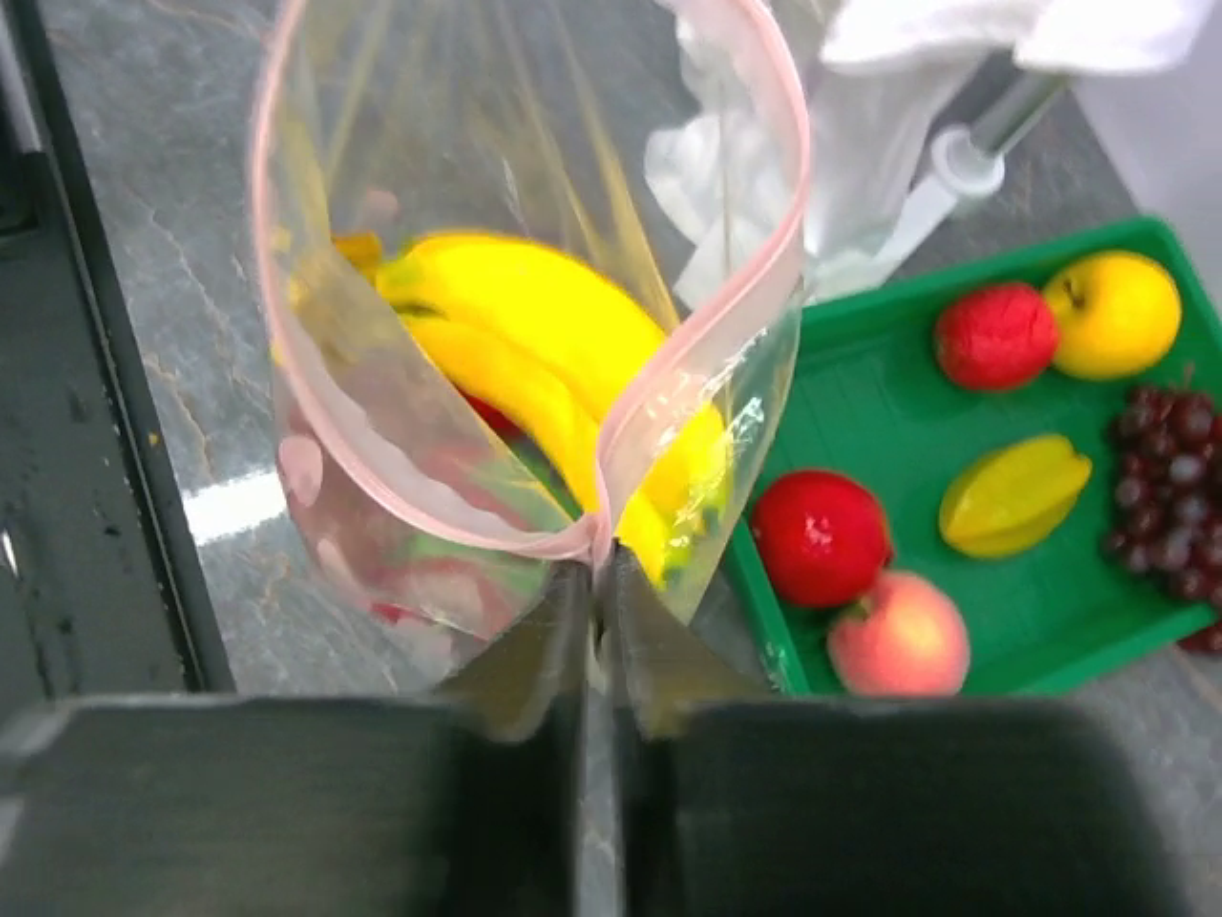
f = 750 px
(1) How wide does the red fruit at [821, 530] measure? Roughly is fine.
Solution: About 67mm.
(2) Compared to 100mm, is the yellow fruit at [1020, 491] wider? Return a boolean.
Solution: false
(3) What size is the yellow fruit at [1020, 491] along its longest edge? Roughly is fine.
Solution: It's 95mm long.
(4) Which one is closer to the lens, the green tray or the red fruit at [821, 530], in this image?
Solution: The red fruit, it seems.
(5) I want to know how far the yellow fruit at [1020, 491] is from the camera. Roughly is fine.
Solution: The depth is 431mm.
